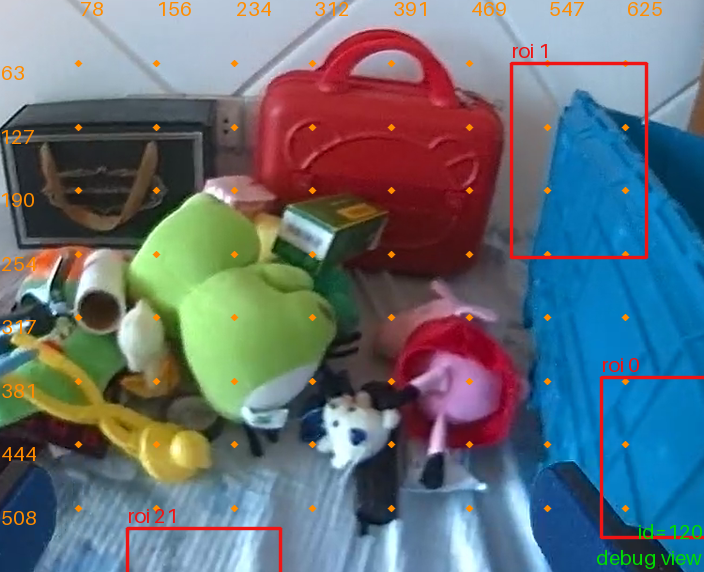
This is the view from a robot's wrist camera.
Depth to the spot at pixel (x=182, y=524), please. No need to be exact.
42cm.
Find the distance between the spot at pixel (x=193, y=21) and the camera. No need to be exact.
69cm.
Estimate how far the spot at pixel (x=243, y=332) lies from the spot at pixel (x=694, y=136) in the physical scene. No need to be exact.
49cm.
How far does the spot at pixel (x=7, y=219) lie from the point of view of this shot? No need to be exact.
77cm.
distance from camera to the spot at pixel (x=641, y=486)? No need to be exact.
24cm.
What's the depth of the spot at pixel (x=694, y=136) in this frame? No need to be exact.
51cm.
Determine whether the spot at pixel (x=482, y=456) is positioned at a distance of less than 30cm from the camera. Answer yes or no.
No.
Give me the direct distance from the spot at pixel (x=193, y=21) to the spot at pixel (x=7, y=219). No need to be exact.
41cm.
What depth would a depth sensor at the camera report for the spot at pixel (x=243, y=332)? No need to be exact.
45cm.
